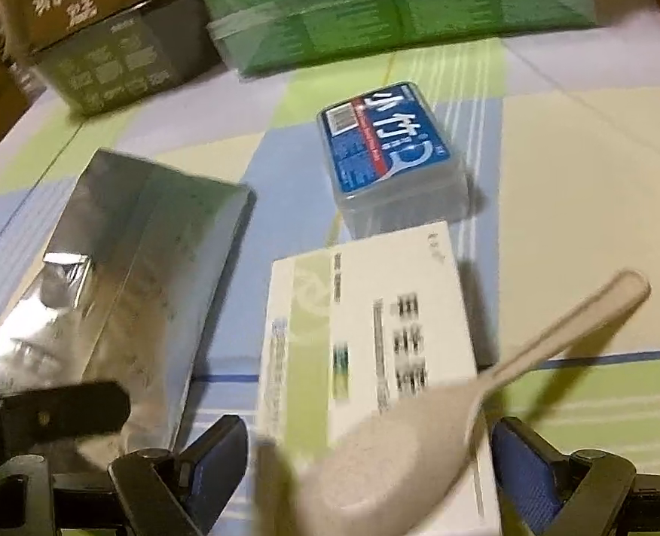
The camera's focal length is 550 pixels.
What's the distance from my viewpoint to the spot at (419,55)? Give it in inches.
14.1 in

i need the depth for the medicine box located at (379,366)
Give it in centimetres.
17.6 cm

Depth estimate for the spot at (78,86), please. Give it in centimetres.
43.8 cm

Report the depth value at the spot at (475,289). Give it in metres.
0.216 m

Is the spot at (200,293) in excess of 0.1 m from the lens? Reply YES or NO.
YES

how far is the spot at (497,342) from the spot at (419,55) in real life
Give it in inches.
9.3 in

